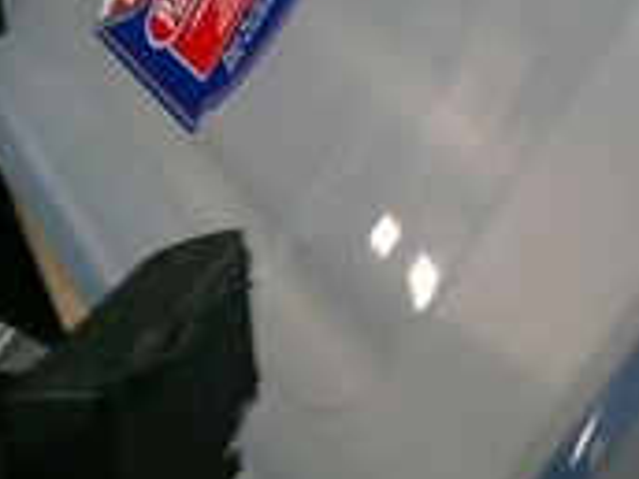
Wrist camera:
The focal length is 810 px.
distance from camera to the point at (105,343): 2.9 inches
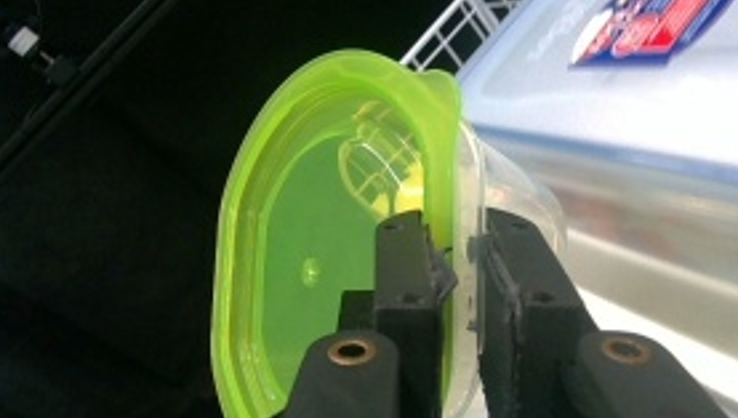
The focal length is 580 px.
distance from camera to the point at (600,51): 8.0 inches
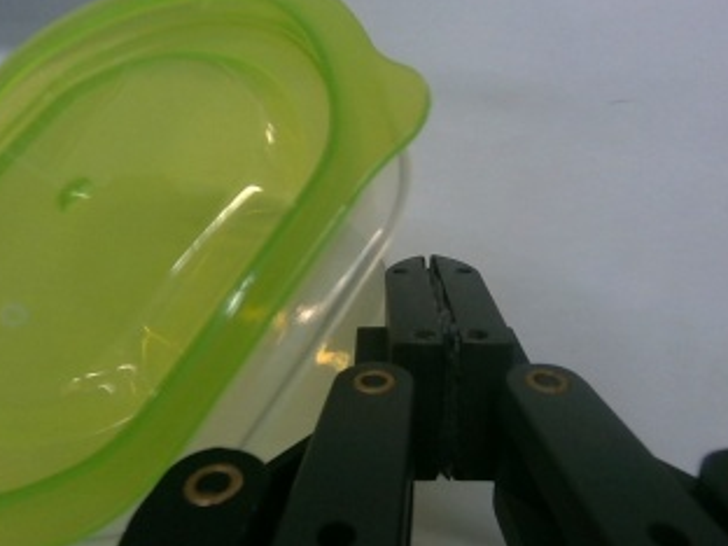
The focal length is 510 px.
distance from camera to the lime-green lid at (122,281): 6.2 inches
